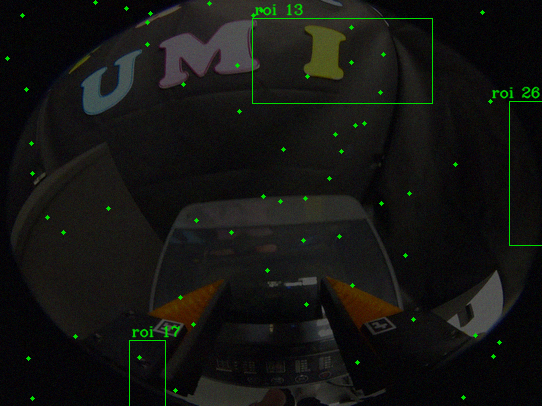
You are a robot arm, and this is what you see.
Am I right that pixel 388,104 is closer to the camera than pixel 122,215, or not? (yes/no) No.
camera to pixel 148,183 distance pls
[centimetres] Approx. 67.8 centimeters.
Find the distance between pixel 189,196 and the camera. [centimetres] Approx. 76.0 centimeters.
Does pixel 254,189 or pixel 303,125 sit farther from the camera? Pixel 254,189.
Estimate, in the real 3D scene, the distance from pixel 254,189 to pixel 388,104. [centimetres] Approx. 75.3 centimeters.
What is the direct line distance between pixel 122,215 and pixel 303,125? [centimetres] Approx. 64.6 centimeters.
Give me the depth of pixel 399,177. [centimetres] Approx. 67.7 centimeters.
